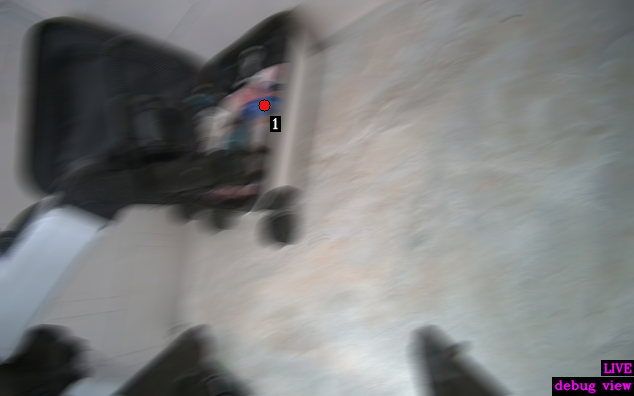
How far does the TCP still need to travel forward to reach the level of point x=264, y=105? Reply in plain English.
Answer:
It's 39.5 centimeters.
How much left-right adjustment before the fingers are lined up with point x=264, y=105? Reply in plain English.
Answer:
Should be 7.3 centimeters to the left.
